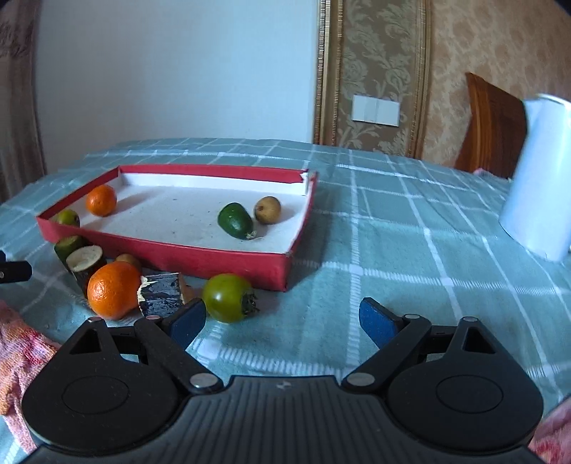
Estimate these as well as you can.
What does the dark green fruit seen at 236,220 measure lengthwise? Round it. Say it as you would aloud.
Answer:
four centimetres
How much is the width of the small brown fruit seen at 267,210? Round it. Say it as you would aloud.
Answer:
three centimetres
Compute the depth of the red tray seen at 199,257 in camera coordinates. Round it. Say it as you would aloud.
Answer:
nineteen centimetres
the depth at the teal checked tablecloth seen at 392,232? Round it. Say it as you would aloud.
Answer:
twenty-nine centimetres
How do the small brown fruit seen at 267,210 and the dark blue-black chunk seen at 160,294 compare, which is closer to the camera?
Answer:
the dark blue-black chunk
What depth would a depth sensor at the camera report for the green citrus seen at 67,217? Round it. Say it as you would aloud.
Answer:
twenty-three centimetres
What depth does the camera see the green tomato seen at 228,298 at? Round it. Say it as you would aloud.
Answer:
sixteen centimetres
